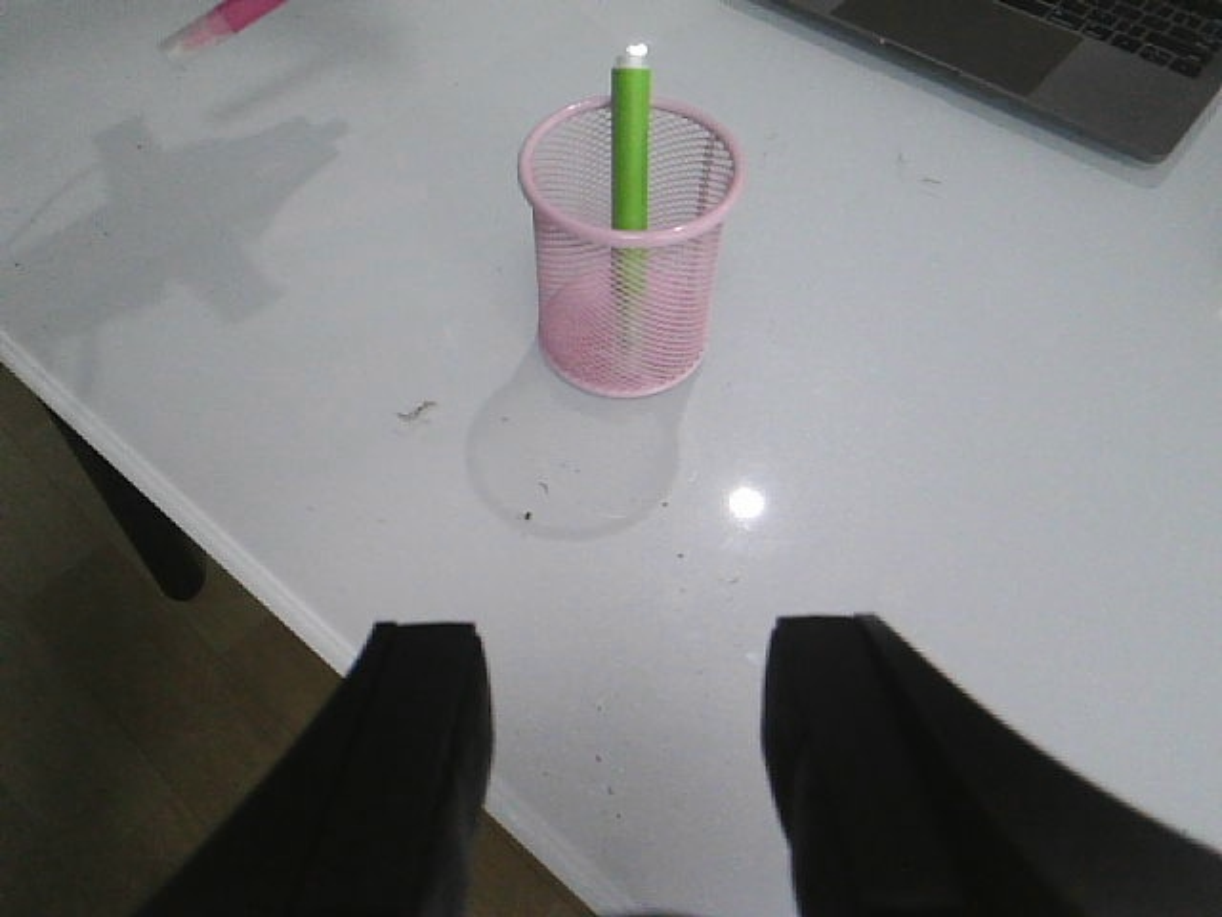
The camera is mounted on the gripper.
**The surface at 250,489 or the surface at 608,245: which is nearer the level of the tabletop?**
the surface at 250,489

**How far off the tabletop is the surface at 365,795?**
25.0 centimeters

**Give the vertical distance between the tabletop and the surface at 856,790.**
25.0 centimeters

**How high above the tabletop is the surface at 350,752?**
24.7 centimeters

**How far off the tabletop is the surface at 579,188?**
6.5 centimeters

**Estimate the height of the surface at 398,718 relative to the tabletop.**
24.3 centimeters

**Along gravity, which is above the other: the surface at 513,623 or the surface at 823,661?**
the surface at 823,661

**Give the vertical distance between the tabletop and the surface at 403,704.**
24.2 centimeters

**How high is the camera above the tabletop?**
33.7 centimeters

